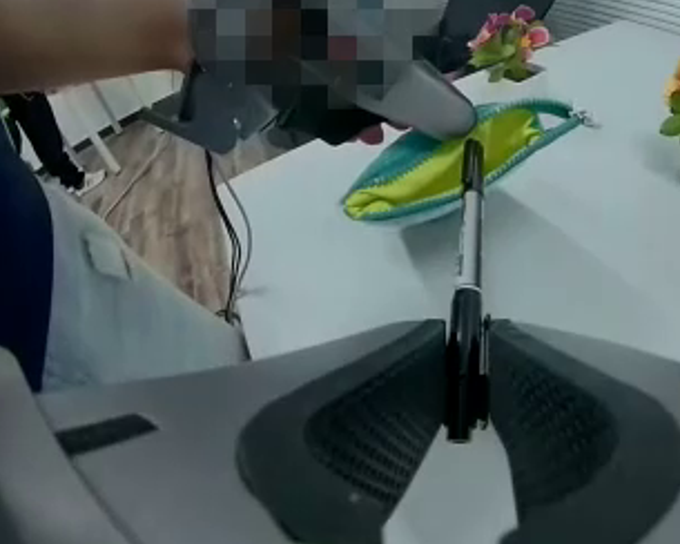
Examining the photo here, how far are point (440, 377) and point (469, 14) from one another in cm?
105.1

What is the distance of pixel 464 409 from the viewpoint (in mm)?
114

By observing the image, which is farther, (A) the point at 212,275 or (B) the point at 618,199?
(A) the point at 212,275

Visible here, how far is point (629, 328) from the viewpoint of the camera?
0.203 m

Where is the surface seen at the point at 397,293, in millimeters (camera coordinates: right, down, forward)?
(50, 20, 305)

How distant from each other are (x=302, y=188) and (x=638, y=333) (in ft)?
1.293

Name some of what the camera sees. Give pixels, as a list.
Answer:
- held pen (467, 241)
- pouch (447, 154)

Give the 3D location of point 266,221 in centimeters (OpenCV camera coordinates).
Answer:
(-8.8, -5.7, 42.0)

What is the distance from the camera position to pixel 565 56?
1.443 feet

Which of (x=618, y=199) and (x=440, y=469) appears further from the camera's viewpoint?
(x=618, y=199)

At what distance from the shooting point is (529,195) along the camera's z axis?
30.7cm

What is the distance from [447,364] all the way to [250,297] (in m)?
0.273

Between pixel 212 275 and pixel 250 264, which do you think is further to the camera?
pixel 212 275

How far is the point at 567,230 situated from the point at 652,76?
0.407m

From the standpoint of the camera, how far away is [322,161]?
1.503 feet

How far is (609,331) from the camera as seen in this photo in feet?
0.689

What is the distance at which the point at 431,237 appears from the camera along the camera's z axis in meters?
0.325

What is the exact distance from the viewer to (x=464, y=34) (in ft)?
2.532
